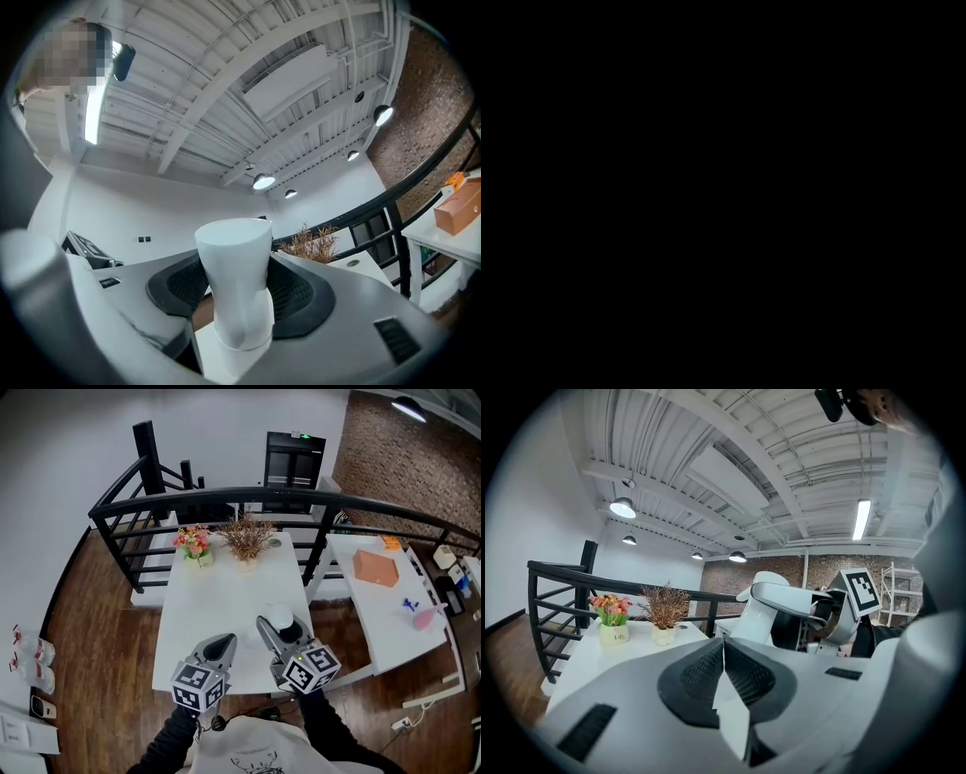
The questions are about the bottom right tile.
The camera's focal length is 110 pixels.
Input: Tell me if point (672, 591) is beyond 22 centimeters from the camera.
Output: yes
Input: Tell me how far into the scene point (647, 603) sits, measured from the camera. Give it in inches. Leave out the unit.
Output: 16.5
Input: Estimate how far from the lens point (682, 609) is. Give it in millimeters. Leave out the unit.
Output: 471
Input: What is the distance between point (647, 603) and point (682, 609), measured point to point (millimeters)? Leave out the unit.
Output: 155
